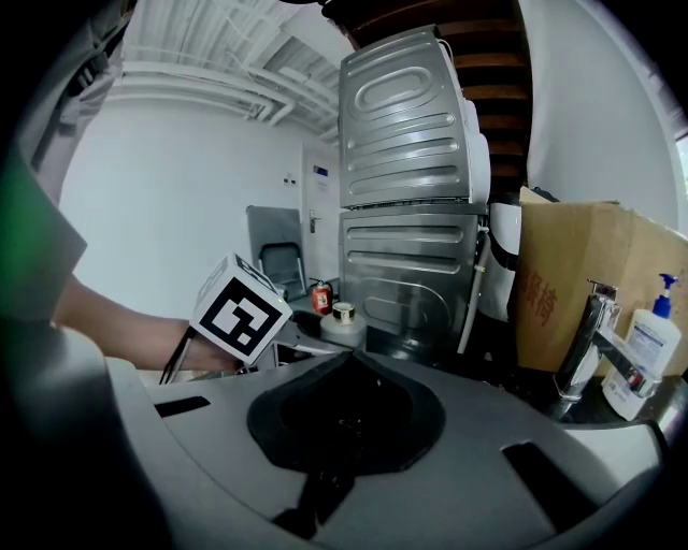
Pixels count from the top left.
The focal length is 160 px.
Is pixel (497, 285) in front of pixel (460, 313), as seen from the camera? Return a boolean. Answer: false
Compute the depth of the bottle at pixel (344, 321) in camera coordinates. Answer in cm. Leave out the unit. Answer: 20.9
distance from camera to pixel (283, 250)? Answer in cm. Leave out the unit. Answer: 173.0
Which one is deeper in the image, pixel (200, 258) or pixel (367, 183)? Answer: pixel (200, 258)
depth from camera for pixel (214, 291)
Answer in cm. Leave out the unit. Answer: 10.2
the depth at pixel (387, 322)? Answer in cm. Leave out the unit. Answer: 61.5
